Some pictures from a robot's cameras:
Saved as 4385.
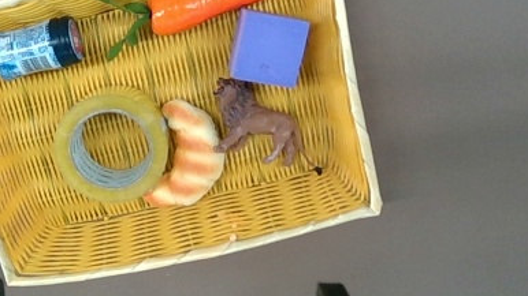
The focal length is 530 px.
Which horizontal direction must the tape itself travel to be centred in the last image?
right
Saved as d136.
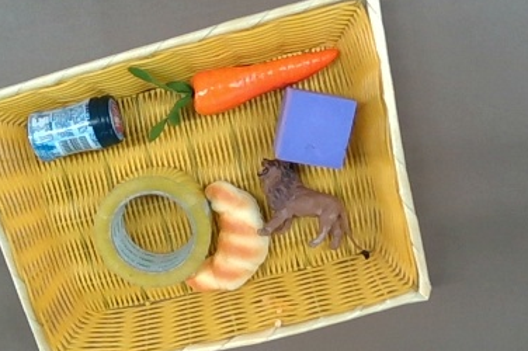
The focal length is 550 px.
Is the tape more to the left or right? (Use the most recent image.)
left
